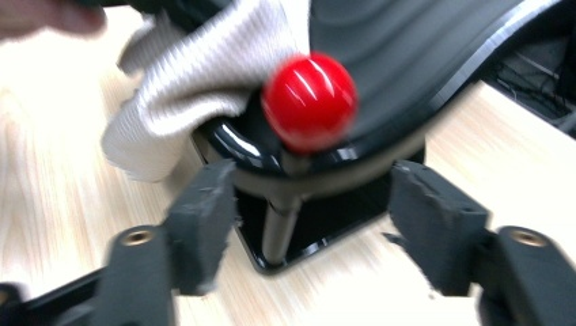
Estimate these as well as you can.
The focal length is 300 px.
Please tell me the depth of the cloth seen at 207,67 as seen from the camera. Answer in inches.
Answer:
About 4.7 inches.
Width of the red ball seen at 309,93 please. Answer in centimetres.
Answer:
3.1 centimetres or so.
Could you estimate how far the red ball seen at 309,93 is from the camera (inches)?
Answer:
It's roughly 3.6 inches from the lens.
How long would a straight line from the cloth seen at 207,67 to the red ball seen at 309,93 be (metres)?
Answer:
That's roughly 0.051 metres.
